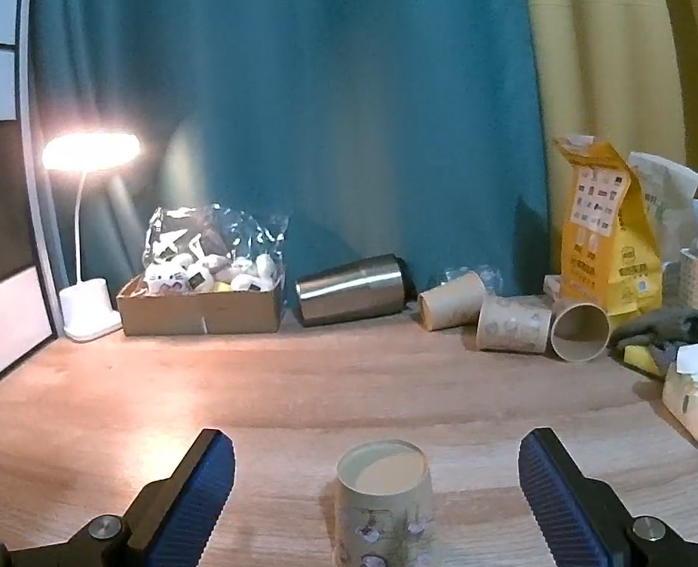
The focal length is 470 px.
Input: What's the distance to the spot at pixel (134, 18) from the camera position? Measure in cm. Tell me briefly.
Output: The z-distance from the camera to the spot at pixel (134, 18) is 61.5cm.
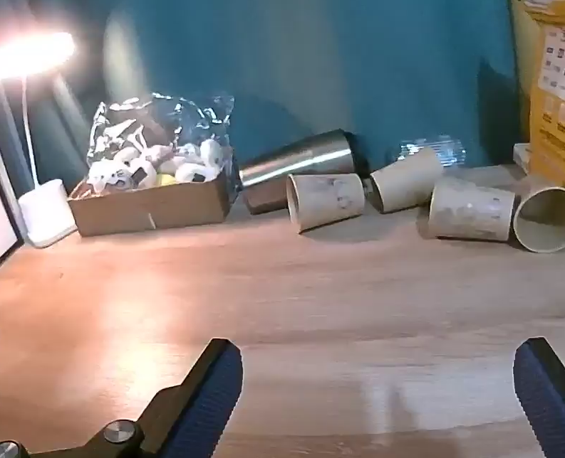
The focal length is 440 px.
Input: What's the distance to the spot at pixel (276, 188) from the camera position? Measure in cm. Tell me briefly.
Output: The z-distance from the camera to the spot at pixel (276, 188) is 58.0cm.
